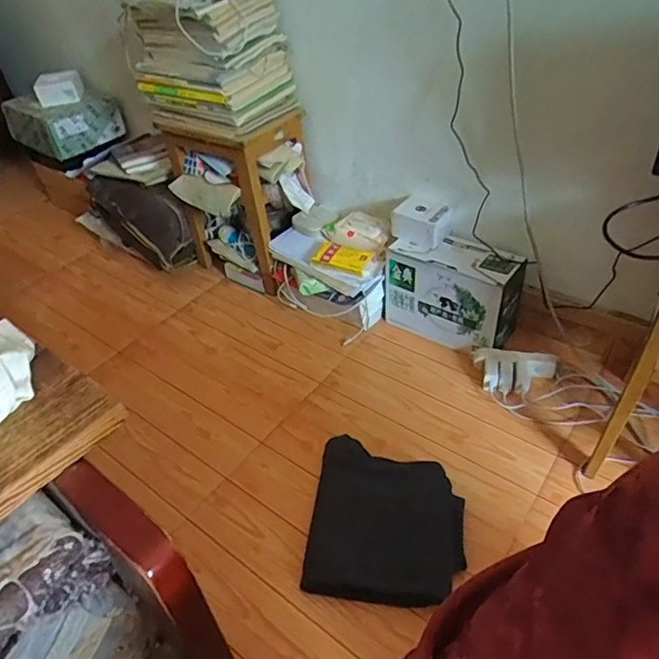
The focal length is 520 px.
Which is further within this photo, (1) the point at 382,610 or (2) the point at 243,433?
(2) the point at 243,433

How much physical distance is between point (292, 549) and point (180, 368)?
0.533 meters

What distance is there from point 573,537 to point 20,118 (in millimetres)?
1901

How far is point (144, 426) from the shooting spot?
1.119m

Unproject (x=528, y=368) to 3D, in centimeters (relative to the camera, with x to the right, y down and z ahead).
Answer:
(42.8, 8.5, 112.4)

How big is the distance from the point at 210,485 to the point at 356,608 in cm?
35.0

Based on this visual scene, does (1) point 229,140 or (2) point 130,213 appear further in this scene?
(2) point 130,213

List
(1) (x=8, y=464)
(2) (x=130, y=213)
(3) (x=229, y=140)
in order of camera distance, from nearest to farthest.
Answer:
(1) (x=8, y=464) → (3) (x=229, y=140) → (2) (x=130, y=213)

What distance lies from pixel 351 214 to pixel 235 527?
0.767 m

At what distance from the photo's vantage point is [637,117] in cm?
74.7

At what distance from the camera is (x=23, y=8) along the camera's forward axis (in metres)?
1.730

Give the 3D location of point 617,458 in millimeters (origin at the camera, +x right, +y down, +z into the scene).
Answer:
(529, 236, 961)

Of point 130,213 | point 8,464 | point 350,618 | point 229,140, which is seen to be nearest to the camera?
point 8,464

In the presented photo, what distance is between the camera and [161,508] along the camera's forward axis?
97.4 centimetres

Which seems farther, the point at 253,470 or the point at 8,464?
the point at 253,470

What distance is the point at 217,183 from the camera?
1263mm

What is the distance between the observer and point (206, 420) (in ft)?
3.658

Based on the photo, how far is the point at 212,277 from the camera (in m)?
1.506

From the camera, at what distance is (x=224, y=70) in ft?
3.486

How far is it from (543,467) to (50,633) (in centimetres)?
82.2

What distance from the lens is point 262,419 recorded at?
110.4cm

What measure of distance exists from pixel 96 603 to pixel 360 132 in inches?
37.59

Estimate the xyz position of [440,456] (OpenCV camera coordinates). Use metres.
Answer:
(0.212, 0.243, 1.003)
